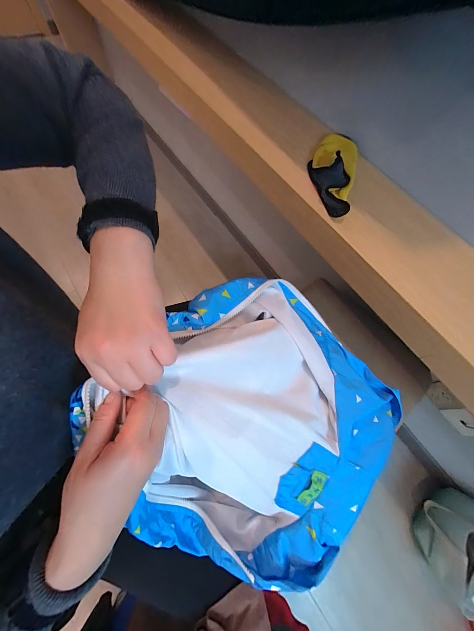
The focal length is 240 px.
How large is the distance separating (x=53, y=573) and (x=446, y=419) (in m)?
0.894

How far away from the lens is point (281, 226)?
984 millimetres

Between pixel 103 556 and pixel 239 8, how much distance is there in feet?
2.549

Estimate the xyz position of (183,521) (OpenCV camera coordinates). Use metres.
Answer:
(-0.077, 0.294, 0.347)

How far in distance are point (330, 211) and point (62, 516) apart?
0.549 meters

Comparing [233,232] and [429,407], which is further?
[233,232]

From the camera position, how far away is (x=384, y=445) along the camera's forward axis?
0.332m

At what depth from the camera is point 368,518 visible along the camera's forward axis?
77.5 centimetres

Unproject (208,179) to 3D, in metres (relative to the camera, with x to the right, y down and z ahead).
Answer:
(-0.139, -0.661, 1.149)

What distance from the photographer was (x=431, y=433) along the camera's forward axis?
763 mm

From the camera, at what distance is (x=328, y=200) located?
0.458 m

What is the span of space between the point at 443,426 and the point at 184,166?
1468 millimetres

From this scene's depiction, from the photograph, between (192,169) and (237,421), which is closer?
(237,421)

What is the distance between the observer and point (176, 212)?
1.218 metres

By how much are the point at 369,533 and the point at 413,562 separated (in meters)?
0.122

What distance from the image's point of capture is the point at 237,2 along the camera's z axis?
39.9 cm

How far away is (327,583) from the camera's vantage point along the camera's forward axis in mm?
737

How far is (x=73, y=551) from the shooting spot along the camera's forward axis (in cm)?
18.4

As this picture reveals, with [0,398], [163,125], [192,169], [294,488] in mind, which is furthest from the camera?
[192,169]

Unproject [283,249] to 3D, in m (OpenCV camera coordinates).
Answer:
(0.205, -0.291, 1.045)

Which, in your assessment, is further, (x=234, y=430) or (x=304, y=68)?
(x=304, y=68)

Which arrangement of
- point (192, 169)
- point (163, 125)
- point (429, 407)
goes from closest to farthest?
point (429, 407) → point (163, 125) → point (192, 169)

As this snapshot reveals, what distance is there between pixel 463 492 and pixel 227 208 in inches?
55.19
